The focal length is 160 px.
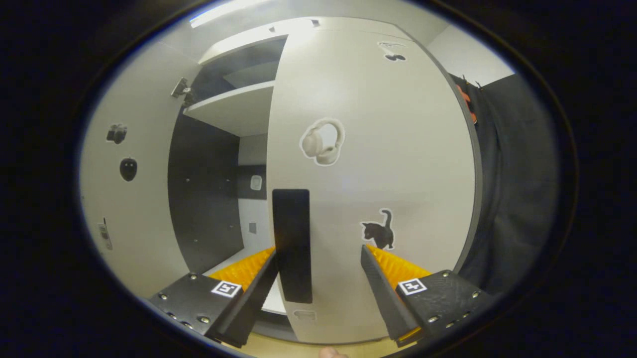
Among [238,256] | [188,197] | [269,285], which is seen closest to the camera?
[269,285]

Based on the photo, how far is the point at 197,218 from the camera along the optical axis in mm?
271

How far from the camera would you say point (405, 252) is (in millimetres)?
137

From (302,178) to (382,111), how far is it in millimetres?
110

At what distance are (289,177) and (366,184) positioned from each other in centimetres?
7.0

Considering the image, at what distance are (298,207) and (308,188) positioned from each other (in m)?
0.029

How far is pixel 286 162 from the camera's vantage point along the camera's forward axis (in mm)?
143

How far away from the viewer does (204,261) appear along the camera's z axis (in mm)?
259

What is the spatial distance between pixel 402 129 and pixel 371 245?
0.134 metres

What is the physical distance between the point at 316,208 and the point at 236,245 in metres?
0.422

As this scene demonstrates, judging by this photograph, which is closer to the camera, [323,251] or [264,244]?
[323,251]

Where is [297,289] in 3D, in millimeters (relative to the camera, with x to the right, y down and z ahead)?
(-21, 117, 120)

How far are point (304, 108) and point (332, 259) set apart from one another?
0.568 feet

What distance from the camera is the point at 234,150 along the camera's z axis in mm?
425

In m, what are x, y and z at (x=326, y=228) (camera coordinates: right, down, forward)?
(0.007, 0.048, 0.142)

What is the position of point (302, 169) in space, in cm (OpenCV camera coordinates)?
(-1.5, -1.4, 14.2)

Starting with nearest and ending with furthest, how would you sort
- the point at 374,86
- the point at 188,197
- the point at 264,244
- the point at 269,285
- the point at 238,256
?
the point at 269,285
the point at 374,86
the point at 188,197
the point at 238,256
the point at 264,244

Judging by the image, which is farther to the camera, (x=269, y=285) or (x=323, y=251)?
(x=323, y=251)

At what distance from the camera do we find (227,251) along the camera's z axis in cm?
36.1

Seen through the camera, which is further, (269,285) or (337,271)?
(337,271)

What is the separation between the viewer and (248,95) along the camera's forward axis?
0.684ft

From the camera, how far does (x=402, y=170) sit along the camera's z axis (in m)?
0.136

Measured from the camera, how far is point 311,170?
0.464 feet
